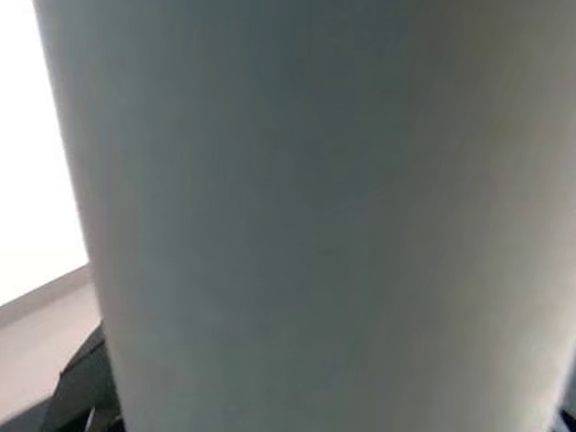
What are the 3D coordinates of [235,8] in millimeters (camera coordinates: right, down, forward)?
(-4, -16, 39)

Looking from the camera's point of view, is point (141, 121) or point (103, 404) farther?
point (103, 404)

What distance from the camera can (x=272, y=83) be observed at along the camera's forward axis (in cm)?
4.1

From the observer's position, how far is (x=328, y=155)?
43 mm

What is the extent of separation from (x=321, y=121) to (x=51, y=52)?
0.03 m

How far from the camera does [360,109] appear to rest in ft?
0.14

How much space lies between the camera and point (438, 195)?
0.149ft

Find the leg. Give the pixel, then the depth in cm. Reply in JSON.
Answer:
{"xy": [345, 202], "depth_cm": 4.5}

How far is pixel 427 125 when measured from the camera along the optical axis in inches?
1.68

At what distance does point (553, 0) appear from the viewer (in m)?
0.04

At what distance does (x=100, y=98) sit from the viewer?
0.146ft

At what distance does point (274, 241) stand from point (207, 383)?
20 mm

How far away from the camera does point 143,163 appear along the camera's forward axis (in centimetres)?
4.6

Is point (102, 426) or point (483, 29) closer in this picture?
point (483, 29)

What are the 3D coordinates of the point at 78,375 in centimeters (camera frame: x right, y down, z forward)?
(-2.8, 2.1, 6.8)

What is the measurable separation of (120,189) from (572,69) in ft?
0.13
